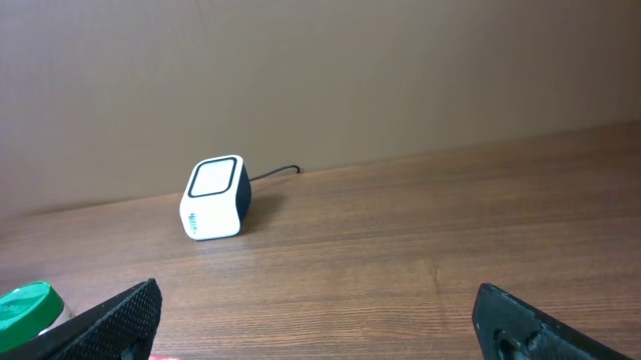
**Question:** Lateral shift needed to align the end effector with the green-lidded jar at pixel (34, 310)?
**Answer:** 25.5 cm left or so.

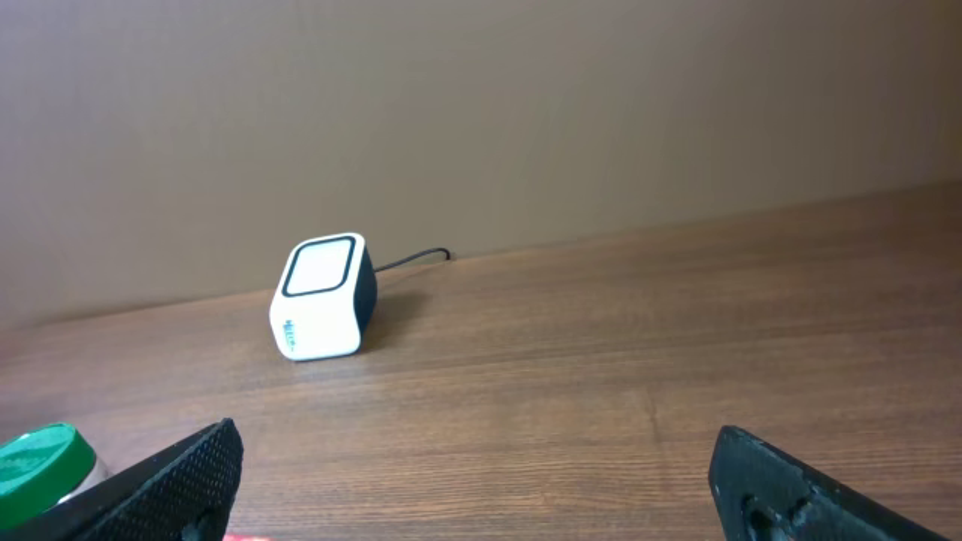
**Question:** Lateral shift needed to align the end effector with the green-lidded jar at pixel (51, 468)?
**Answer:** 25.4 cm left or so.

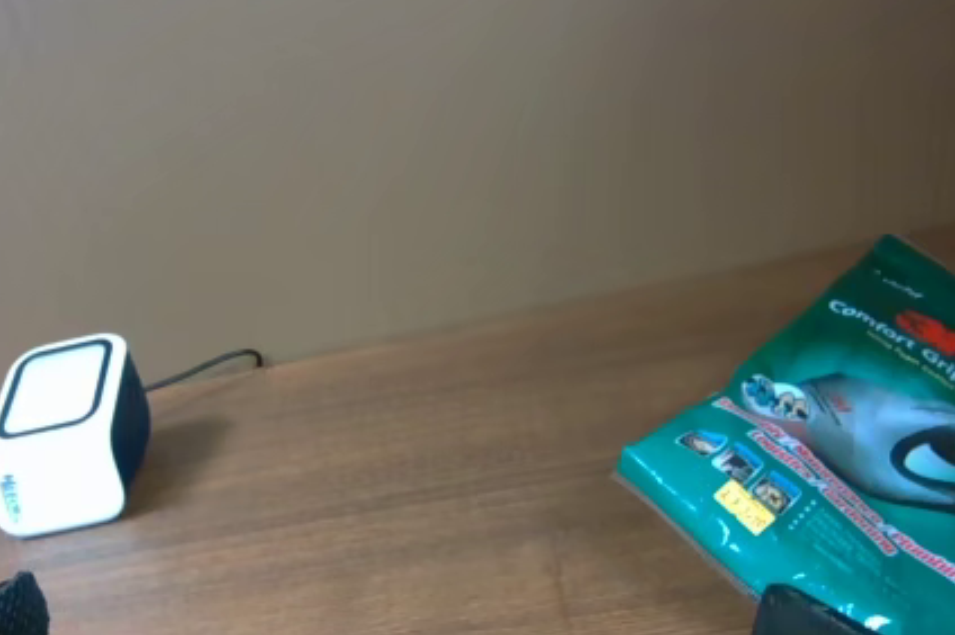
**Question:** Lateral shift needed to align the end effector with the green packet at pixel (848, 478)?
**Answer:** 19.2 cm right or so.

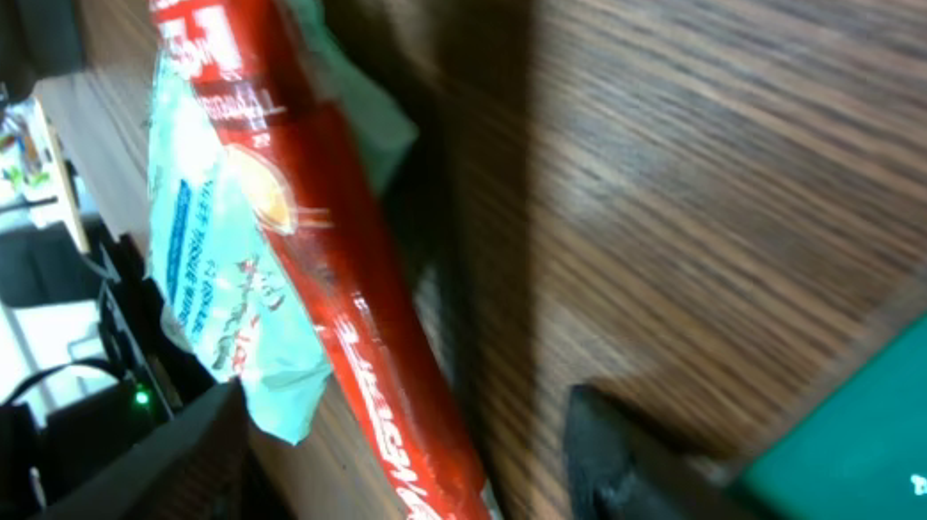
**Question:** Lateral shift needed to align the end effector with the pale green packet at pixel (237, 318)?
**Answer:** 4.2 cm left or so.

